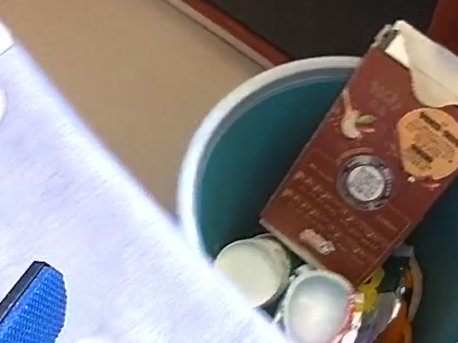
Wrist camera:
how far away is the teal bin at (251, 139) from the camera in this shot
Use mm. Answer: 377 millimetres.
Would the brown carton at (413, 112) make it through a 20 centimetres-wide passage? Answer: Yes.
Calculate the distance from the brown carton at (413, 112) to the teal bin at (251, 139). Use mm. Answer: 119 millimetres.
